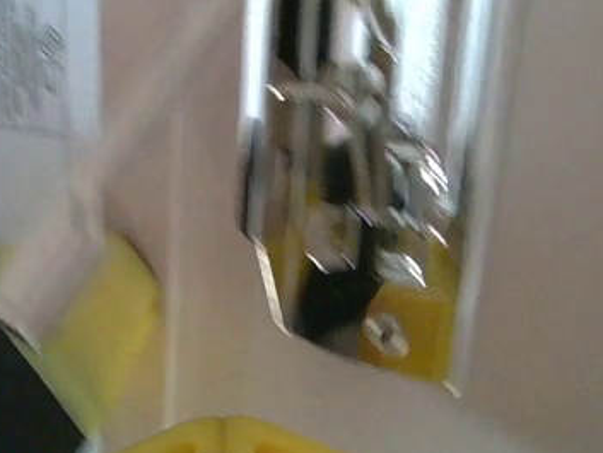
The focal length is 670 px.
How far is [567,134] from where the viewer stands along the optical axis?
0.305 ft

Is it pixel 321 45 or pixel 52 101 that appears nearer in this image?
pixel 321 45

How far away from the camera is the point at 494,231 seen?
101mm

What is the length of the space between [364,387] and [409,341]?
0.042ft

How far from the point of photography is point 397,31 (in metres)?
0.100

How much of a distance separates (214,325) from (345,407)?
29 mm

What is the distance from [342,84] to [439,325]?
41mm

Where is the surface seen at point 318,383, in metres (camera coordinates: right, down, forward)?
(0.003, 0.028, 0.121)

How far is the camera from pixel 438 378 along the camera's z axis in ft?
0.361

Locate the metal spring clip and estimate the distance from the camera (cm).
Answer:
(374, 135), 10.5 cm

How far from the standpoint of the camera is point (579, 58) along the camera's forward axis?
0.090m

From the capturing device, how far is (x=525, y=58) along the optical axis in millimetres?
93

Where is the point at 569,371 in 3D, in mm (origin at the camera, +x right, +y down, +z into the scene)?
(38, 21, 100)

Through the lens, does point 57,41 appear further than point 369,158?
Yes

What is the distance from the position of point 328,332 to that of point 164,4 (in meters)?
0.065

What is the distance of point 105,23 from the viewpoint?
0.406ft

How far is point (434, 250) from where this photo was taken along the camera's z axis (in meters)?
0.105

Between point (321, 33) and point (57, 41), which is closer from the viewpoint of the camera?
point (321, 33)
